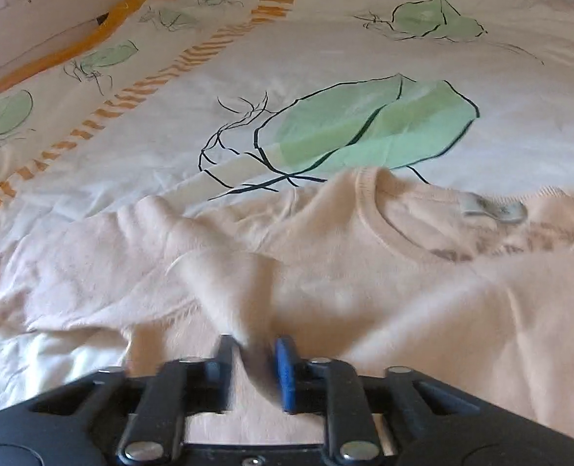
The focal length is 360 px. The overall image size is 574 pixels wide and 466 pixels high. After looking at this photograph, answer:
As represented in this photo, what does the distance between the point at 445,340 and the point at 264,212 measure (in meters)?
0.159

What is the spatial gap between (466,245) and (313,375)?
0.159 metres

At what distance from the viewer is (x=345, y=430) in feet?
0.200

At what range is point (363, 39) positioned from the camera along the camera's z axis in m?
0.598

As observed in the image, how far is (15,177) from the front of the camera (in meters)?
0.426

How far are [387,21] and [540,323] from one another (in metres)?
0.754

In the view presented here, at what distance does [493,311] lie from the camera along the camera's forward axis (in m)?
0.166

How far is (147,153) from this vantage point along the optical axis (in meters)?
0.387

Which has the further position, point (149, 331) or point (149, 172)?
point (149, 172)

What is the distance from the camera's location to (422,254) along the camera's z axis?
0.210m

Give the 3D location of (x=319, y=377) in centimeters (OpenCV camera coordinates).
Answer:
(0.9, 3.9, 9.3)

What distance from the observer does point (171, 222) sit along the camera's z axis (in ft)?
0.844

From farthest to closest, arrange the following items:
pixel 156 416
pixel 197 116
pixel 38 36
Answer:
pixel 38 36 → pixel 197 116 → pixel 156 416

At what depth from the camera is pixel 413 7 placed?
2.292 feet

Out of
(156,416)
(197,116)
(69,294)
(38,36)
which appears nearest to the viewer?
(156,416)

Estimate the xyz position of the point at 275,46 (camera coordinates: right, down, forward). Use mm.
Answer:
(-15, -350, 619)

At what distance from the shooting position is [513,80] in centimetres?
40.1

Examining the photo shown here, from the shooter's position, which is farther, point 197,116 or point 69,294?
point 197,116

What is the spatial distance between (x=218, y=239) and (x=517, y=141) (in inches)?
11.25

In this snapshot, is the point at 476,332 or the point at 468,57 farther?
the point at 468,57

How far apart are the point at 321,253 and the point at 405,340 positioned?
0.079m

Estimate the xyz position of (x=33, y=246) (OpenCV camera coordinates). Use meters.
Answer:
(-0.242, 0.009, 0.287)

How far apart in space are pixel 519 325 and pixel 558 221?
9.8 cm
